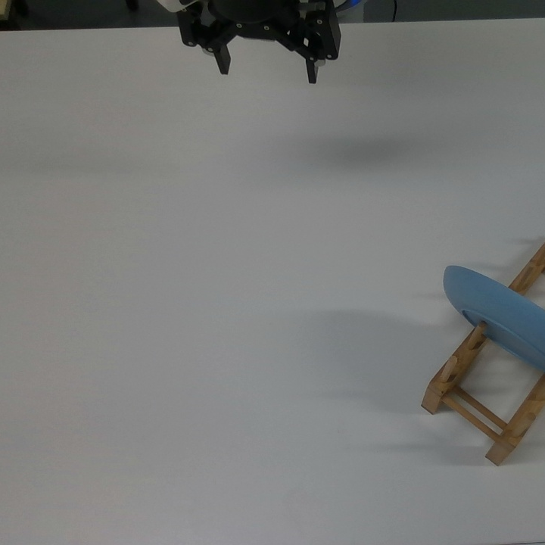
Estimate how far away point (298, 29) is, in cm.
64.5
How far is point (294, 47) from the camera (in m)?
0.64
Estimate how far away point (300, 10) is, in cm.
61.2
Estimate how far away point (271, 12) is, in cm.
58.2
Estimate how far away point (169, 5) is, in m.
0.51
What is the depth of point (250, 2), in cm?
56.2
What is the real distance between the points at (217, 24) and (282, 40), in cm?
7.1
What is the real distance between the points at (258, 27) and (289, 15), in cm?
3.7
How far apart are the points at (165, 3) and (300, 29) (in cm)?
16.6
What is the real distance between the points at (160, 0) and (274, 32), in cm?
13.2
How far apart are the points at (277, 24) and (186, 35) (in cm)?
9.7
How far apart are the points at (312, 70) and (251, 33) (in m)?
0.07
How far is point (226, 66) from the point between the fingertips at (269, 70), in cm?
4.4
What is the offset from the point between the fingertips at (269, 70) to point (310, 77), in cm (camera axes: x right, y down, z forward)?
4.5, 1.2, -1.5
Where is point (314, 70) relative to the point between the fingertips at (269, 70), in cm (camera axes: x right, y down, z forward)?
5.0, 0.6, -2.1
